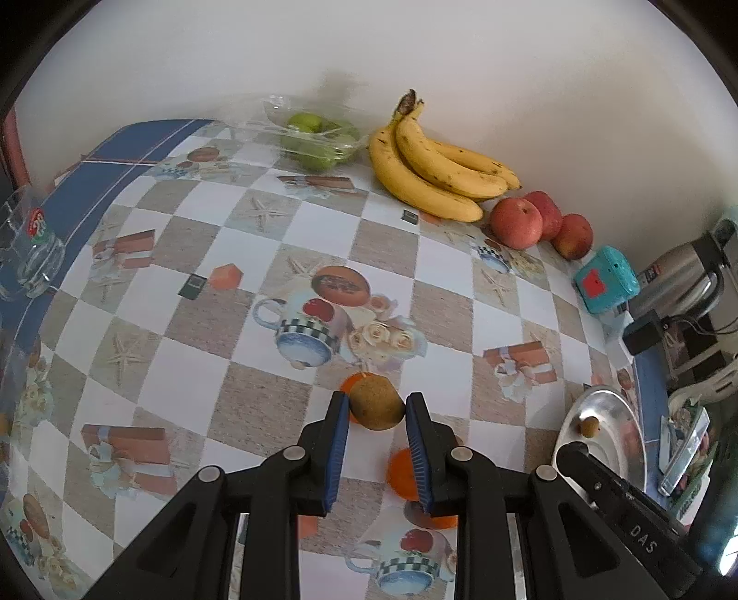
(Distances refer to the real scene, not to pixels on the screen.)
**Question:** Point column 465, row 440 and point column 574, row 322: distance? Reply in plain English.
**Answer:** Straight line: 24.8 cm.

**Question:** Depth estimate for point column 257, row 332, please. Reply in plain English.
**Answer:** About 21.1 cm.

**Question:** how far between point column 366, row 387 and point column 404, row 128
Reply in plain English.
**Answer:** Around 30.9 cm, point to point.

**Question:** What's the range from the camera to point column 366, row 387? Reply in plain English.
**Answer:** Depth: 12.8 cm.

